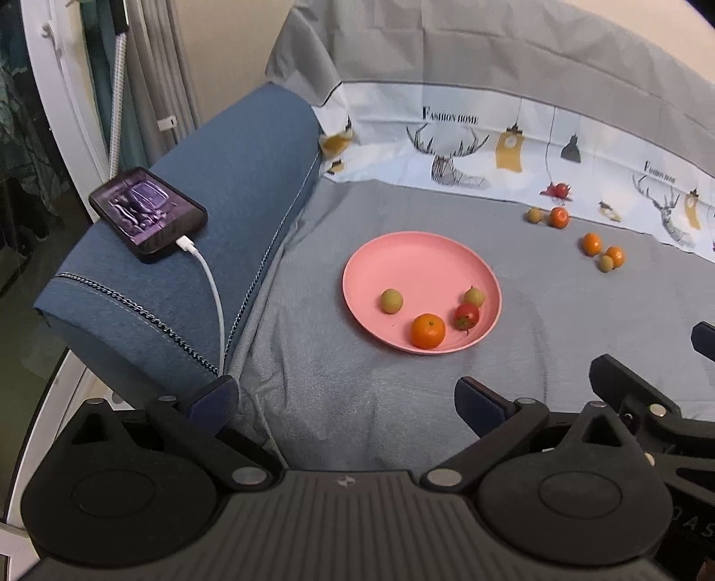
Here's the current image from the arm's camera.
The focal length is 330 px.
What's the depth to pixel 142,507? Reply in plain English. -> The z-distance from the camera to pixel 142,507 is 0.043 m.
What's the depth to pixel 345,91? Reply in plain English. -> The z-distance from the camera to pixel 345,91 is 0.602 m.
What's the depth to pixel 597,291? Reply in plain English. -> The z-distance from the camera to pixel 597,291 is 0.418 m.
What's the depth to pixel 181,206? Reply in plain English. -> The z-distance from the camera to pixel 181,206 is 0.284 m.
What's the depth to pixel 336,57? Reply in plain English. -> The z-distance from the camera to pixel 336,57 is 0.562 m.
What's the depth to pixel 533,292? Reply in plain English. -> The z-distance from the camera to pixel 533,292 is 0.423 m.
